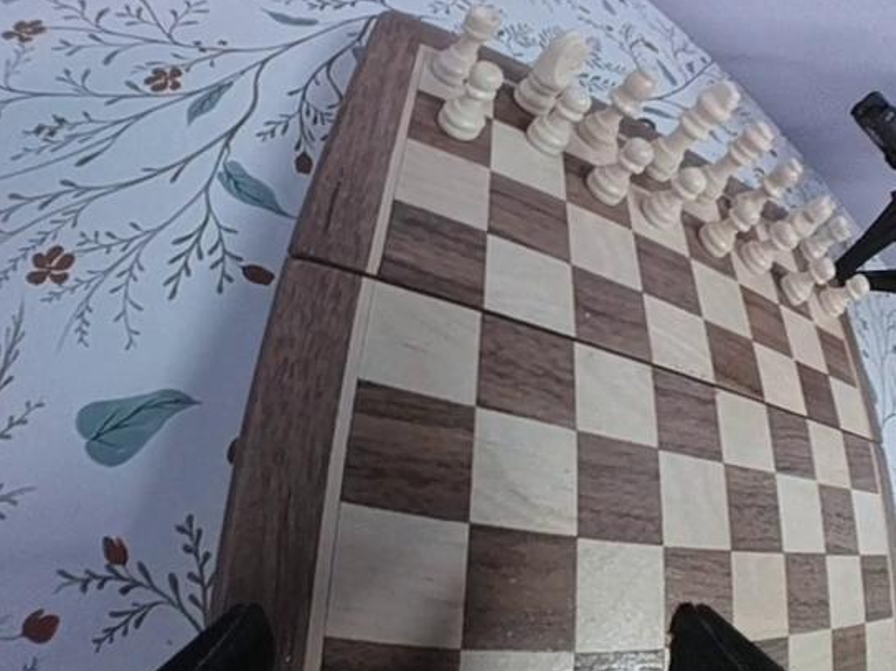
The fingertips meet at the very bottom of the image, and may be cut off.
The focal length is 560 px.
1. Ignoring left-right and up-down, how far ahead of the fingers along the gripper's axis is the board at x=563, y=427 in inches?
Looks like 2.6 in.
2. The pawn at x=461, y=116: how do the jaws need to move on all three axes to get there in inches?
It needs 0.1 in left, 3.3 in up and 5.3 in forward.
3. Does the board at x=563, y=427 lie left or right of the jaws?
Right, that's it.
